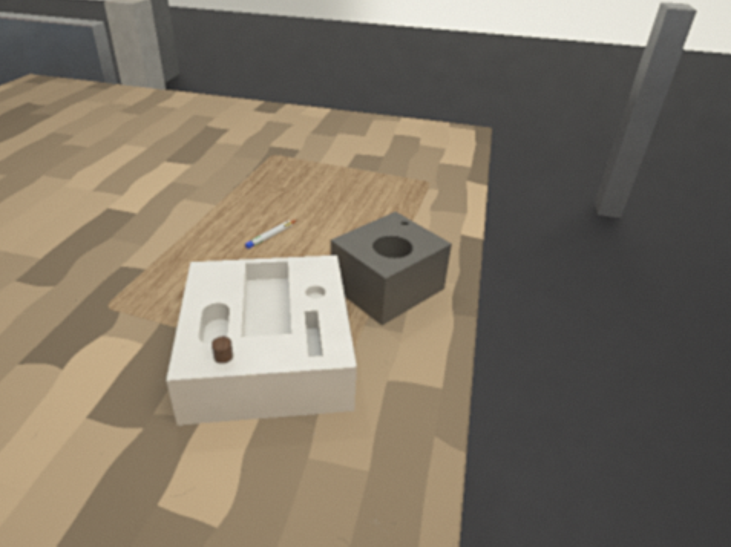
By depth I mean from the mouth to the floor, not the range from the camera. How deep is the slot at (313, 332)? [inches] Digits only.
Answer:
1
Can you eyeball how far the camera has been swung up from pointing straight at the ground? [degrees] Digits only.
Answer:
53
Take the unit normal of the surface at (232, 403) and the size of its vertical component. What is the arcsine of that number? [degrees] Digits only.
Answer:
0
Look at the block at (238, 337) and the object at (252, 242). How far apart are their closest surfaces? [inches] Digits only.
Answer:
4
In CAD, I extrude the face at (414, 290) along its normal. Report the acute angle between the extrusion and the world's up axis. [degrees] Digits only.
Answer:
90
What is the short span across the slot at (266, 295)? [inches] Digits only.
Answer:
2
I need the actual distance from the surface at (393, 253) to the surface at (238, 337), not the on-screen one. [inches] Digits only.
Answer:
9
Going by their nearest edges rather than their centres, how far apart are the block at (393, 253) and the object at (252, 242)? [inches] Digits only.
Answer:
5
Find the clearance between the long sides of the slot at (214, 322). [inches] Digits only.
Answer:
1
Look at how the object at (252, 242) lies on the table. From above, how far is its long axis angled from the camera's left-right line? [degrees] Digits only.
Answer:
50
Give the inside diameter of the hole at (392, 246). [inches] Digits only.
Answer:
2
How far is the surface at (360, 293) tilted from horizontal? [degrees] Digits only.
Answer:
90
